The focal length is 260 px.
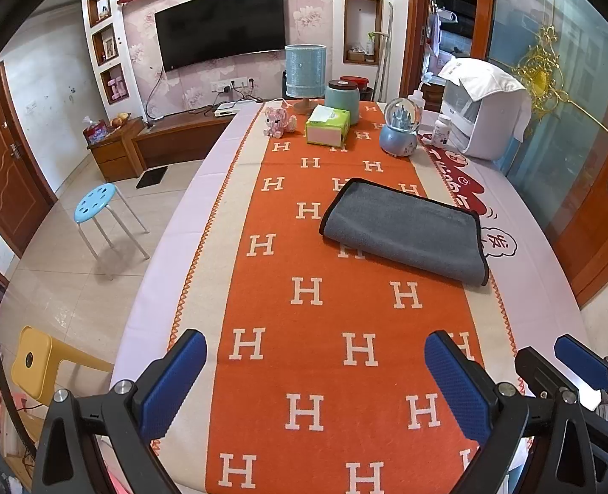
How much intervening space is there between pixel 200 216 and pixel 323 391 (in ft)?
1.31

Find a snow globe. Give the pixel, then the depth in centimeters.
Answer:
[399, 134], 58.8 centimeters

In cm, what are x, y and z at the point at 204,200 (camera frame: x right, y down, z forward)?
(-21.8, -10.2, 53.6)

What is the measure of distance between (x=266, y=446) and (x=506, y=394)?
0.937ft

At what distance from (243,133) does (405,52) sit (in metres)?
1.38

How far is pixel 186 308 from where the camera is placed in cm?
36.7

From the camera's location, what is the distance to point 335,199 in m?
0.49

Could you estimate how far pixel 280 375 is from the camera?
302mm

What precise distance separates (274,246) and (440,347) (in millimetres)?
366

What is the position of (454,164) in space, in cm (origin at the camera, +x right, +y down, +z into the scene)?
(42.1, -23.8, 62.3)

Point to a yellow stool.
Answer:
(32, 361)

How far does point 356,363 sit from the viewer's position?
30.8 cm

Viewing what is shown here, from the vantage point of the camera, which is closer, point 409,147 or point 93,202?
point 409,147

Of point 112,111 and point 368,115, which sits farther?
point 112,111

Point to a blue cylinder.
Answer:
[306,71]

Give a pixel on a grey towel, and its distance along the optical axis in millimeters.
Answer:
(403, 230), 441 millimeters

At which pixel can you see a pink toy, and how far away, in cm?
(278, 120), 68.1 cm

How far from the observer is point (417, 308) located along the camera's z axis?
355 mm

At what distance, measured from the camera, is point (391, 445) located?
9.14 inches

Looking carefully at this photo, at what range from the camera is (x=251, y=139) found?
71.4 centimetres

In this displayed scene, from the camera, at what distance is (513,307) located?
13.31 inches

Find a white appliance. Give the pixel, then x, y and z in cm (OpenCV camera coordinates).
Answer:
(480, 111), at (47.7, -37.9, 52.2)

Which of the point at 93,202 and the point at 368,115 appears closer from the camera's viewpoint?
the point at 368,115
